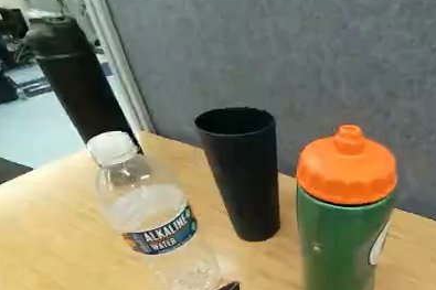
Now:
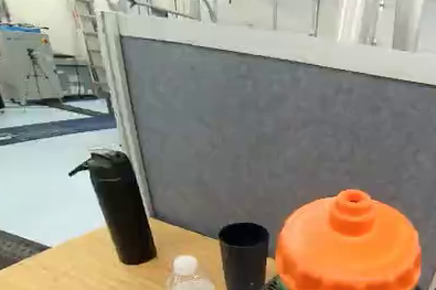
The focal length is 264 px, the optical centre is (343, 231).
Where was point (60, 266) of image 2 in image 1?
[38, 186]
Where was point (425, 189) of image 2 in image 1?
out of view
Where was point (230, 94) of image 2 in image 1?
out of view
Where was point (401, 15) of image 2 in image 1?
out of view
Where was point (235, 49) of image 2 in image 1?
out of view
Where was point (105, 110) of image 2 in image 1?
hidden
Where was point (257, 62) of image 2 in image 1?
out of view
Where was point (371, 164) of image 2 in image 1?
out of view
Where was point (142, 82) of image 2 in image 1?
out of view
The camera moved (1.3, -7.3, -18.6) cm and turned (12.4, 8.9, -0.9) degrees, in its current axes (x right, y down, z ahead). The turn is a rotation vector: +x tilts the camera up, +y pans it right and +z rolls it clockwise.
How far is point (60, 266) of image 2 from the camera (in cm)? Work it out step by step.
Match in image 1: (38, 186)
Lens distortion: too large to triangulate
Estimated depth ≈ 55.9 cm
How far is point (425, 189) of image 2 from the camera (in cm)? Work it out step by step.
Match in image 1: out of view, so can't triangulate
Estimated depth ≈ 53.4 cm
